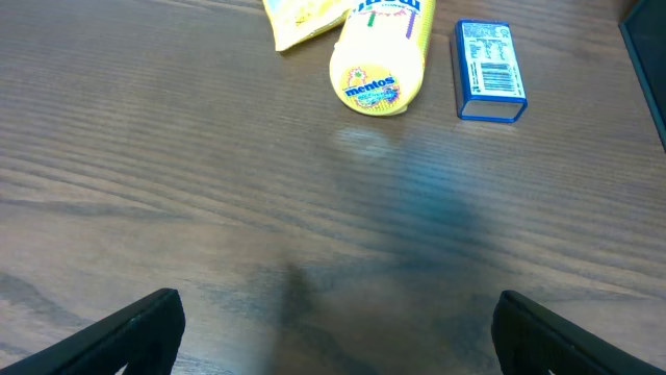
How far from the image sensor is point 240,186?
203 millimetres

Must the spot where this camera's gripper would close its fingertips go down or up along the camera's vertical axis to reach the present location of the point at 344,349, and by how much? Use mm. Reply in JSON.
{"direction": "down", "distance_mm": 44}

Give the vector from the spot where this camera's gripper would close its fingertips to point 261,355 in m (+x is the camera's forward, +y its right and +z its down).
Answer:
(0.065, -0.034, 0.046)

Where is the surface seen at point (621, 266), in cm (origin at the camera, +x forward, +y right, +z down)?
(18.2, 15.6, 4.2)

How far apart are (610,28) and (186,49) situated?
34.2 cm

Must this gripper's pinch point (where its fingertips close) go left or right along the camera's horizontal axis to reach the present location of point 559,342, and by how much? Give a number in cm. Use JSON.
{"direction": "right", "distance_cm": 4.6}

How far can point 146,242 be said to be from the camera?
0.187 meters

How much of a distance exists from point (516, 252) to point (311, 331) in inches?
4.67

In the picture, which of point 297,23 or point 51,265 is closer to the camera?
point 51,265

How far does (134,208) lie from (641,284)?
0.928 feet

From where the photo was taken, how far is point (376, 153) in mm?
215

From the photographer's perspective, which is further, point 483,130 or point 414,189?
point 483,130

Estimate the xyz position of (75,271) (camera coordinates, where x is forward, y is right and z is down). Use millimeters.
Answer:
(179, -139, 44)

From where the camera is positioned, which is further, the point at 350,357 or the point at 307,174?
the point at 307,174

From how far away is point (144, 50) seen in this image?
259 millimetres

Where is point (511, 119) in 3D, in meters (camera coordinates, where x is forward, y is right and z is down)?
(0.224, 0.117, -0.046)

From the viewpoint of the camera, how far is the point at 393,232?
0.624 feet

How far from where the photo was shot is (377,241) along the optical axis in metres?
0.188

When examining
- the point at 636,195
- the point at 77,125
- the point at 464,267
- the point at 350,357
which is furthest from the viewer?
the point at 77,125

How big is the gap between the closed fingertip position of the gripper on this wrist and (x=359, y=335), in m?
0.081

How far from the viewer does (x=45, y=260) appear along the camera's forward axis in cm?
18.2

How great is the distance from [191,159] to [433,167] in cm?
15.1

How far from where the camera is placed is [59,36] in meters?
0.265

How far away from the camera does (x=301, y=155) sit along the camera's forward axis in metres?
0.214

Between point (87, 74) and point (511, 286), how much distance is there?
0.314m

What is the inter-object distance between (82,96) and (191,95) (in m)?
0.077

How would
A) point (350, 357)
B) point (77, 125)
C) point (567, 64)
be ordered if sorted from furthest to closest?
point (567, 64) → point (77, 125) → point (350, 357)
